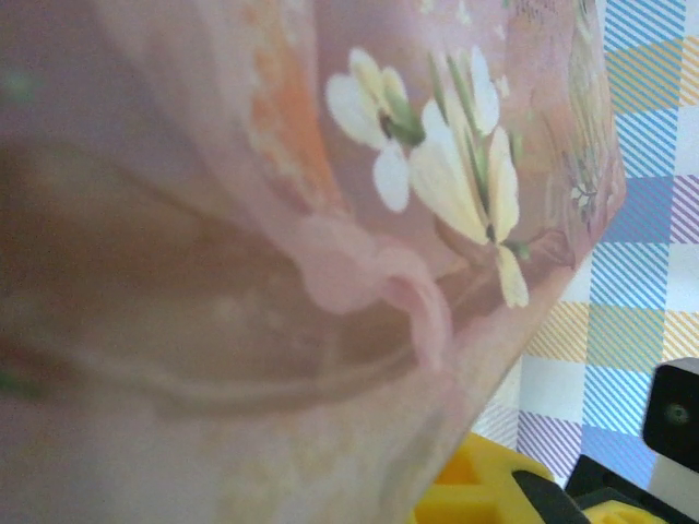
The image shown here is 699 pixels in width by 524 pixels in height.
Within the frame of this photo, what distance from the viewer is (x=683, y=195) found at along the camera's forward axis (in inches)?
21.68

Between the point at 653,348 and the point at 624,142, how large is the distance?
28.4cm

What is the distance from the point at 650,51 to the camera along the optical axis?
1.864ft

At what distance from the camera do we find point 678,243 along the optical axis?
1.816 ft

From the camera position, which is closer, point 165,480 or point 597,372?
point 165,480

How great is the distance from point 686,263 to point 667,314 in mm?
71

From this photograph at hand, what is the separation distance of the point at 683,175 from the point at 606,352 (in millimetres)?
254

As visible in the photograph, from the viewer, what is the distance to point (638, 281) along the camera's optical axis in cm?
57.8

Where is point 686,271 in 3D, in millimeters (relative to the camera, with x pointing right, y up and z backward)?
(445, -10, -550)

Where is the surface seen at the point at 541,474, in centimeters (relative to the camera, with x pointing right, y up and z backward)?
(2.9, -3.1, -6.2)

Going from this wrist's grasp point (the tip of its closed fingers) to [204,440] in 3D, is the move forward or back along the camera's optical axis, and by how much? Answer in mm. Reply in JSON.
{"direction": "back", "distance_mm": 50}

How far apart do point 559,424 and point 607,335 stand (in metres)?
0.151

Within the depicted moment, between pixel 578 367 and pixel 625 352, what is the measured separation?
0.065m

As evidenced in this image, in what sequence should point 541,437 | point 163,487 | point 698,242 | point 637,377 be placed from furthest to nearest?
point 541,437
point 637,377
point 698,242
point 163,487

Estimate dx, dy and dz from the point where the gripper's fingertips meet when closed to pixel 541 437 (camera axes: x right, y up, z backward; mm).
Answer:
(301, -230, -556)

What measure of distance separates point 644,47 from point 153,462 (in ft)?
2.451

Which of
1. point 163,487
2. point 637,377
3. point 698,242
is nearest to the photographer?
point 163,487

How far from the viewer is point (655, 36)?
0.565 metres

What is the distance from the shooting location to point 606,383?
1.971ft

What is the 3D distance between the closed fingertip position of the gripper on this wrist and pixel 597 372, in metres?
0.640

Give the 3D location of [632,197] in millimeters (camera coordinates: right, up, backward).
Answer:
(396, 91, -580)

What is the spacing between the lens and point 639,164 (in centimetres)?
57.6

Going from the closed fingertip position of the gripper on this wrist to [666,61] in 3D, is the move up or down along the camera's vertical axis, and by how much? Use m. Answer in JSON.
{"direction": "up", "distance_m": 0.301}

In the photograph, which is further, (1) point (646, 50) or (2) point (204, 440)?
(1) point (646, 50)

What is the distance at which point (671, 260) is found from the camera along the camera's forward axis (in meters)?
0.558

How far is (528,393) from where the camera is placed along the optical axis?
0.660 m

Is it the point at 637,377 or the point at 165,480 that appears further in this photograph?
the point at 637,377
